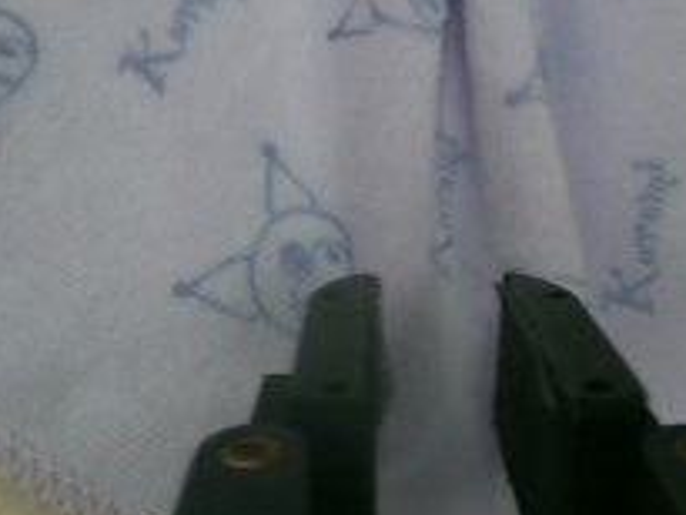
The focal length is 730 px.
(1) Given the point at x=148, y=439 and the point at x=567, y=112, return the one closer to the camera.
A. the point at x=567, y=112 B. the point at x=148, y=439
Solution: B. the point at x=148, y=439
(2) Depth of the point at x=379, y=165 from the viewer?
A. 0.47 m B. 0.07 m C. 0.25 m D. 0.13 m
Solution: D. 0.13 m
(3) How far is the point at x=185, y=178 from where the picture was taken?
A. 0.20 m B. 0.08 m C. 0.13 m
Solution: C. 0.13 m
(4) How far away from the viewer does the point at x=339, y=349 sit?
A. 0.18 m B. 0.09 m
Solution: B. 0.09 m
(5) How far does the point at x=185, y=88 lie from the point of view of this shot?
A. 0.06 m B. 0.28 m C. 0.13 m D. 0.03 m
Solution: C. 0.13 m
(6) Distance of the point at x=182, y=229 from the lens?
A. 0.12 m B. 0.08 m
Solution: A. 0.12 m
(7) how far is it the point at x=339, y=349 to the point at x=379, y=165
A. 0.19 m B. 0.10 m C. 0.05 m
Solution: C. 0.05 m
